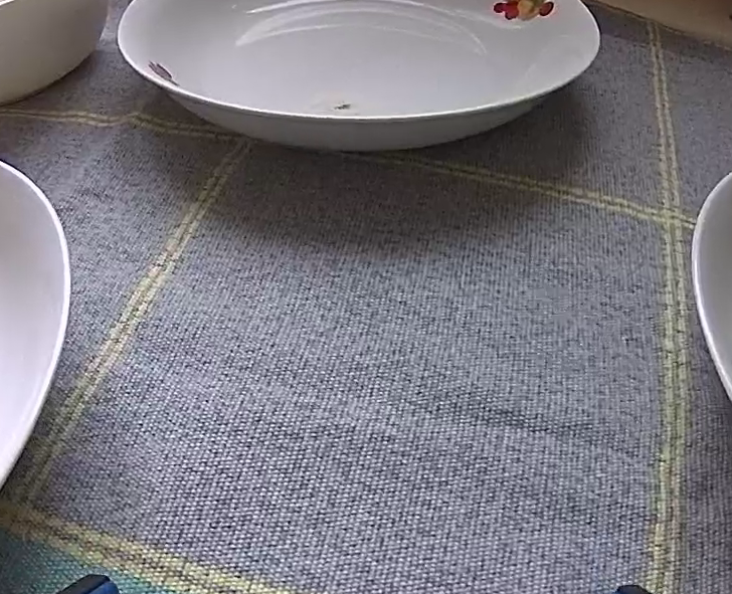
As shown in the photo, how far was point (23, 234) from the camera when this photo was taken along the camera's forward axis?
0.604 feet

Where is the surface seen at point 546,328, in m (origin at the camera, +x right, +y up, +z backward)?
(0.048, -0.008, -0.198)

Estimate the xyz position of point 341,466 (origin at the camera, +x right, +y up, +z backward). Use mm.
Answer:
(-6, -38, -166)

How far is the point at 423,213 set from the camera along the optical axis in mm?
229

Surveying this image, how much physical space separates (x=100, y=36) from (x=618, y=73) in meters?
0.230

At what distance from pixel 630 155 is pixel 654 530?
15.0 cm

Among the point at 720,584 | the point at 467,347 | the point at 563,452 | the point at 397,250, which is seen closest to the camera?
the point at 720,584

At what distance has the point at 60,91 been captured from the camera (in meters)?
0.285

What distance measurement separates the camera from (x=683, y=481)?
0.539ft

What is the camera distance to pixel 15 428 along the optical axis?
0.136 meters

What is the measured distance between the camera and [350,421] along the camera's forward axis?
0.175 meters

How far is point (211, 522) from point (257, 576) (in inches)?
0.65

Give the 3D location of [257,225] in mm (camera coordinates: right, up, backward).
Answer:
(-32, 22, -224)

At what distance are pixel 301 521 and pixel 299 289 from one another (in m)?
0.070

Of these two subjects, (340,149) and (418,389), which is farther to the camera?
(340,149)

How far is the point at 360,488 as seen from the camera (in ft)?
0.533

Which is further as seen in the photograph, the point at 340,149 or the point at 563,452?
the point at 340,149

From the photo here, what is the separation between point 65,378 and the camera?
0.183 meters

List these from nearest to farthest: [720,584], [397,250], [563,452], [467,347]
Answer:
[720,584] → [563,452] → [467,347] → [397,250]

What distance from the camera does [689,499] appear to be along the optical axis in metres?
0.161

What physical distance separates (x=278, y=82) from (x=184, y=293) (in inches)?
4.26

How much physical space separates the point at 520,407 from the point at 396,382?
0.031 m
